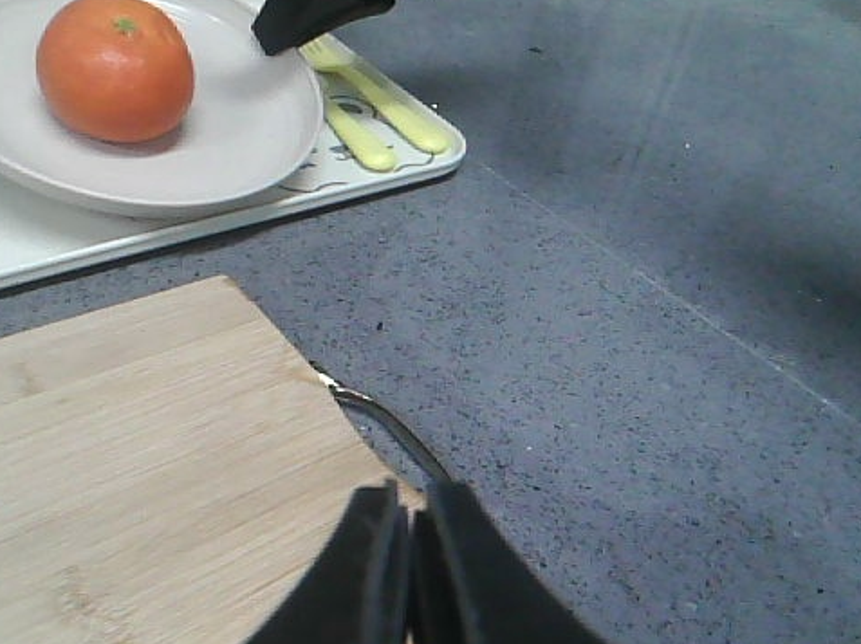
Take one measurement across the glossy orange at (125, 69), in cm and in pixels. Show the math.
Actual size ~ 7.0 cm
Endpoints: (37, 69), (192, 69)
Size in the image = 192 - 37 = 155 px
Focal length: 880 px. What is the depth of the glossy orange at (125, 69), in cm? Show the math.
Depth = focal length * actual size / size in the image = 880 * 7.0 / 155 = 39.7 cm
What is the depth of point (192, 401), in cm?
33.4
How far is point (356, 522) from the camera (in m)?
0.108
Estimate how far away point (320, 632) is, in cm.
8.1
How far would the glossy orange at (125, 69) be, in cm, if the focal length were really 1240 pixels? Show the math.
Depth = focal length * actual size / size in the image = 1240 * 7.0 / 155 = 56.0 cm
